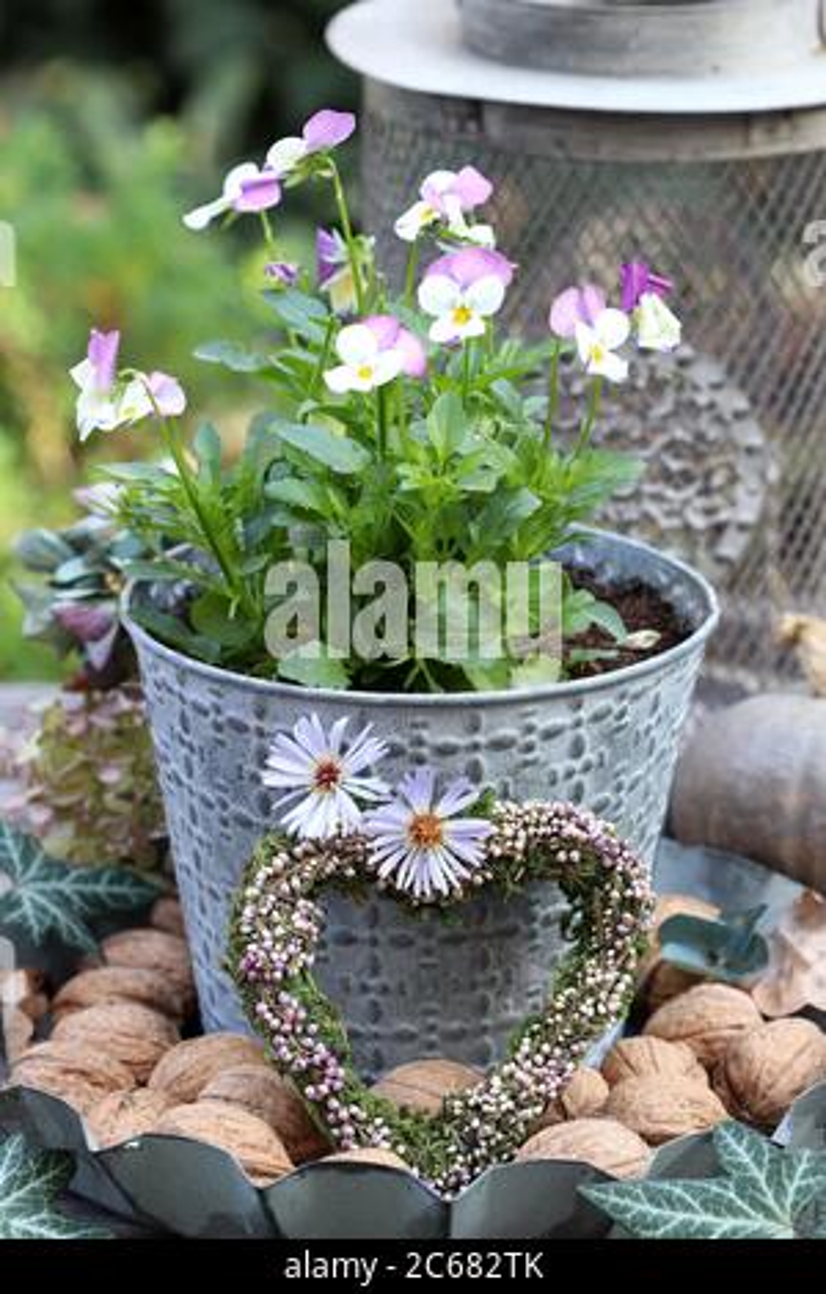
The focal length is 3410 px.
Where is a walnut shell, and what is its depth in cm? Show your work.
Pixel: (229, 1135)
Edge pixels: (166, 1110), (293, 1165)
Apparent size = √((293 − 166)² + (1165 − 1110)²) = 138 px
Real size ≈ 4.2 cm
Depth = focal length × real size / apparent size = 3410 × 4.2 / 138 = 103.8 cm
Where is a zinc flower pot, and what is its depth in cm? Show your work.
Pixel: (450, 736)
Edge pixels: (185, 907), (686, 708)
Apparent size = √((686 − 185)² + (907 − 708)²) = 539 px
Real size ≈ 16.9 cm
Depth = focal length × real size / apparent size = 3410 × 16.9 / 539 = 106.9 cm
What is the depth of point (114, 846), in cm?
122.5
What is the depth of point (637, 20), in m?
1.232
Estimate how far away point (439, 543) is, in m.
1.059
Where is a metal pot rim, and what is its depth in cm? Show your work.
Pixel: (458, 697)
Edge pixels: (144, 648), (711, 631)
Apparent size = √((711 − 144)² + (648 − 631)²) = 567 px
Real size ≈ 17.6 cm
Depth = focal length × real size / apparent size = 3410 × 17.6 / 567 = 105.8 cm
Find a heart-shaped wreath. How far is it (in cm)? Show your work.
Pixel: (494, 863)
Edge pixels: (257, 1028), (648, 890)
Apparent size = √((648 − 257)² + (1028 − 890)²) = 415 px
Real size ≈ 12.5 cm
Depth = focal length × real size / apparent size = 3410 × 12.5 / 415 = 102.7 cm
